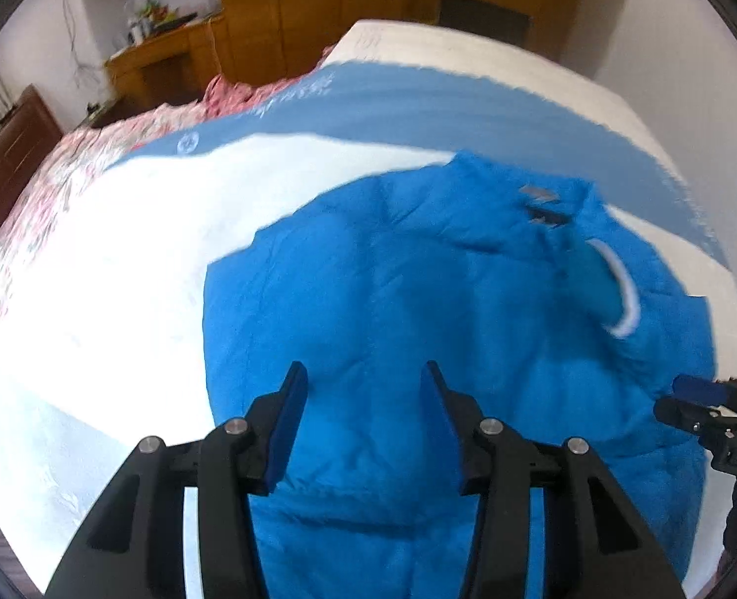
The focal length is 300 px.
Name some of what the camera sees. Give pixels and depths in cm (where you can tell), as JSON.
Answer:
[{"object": "desk", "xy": [166, 66]}, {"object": "white wall", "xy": [684, 61]}, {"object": "bright blue puffer jacket", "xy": [413, 279]}, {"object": "floral quilt", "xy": [55, 188]}, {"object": "bed sheet", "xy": [117, 269], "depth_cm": 21.3}]

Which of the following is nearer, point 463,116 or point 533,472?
point 533,472

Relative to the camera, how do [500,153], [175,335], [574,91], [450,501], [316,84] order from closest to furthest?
1. [450,501]
2. [175,335]
3. [500,153]
4. [316,84]
5. [574,91]

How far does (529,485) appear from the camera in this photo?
0.177 ft

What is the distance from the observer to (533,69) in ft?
1.73

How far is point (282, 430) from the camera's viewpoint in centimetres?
8.4

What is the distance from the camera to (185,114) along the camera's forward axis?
0.93 metres

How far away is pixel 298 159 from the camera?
275mm

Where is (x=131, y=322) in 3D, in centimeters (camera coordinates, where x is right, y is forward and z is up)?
(-19.1, 19.1, -1.9)

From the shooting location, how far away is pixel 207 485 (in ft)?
0.17

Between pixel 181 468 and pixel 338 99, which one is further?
pixel 338 99

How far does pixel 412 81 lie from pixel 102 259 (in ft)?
1.57

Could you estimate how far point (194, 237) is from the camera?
0.23 metres

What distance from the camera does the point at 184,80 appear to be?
1527mm

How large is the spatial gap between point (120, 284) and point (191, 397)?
5.32 inches

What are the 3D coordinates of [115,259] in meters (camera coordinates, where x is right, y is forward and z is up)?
(-0.245, 0.217, 0.038)

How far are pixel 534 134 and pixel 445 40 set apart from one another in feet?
1.58

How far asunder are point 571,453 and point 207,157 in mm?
380
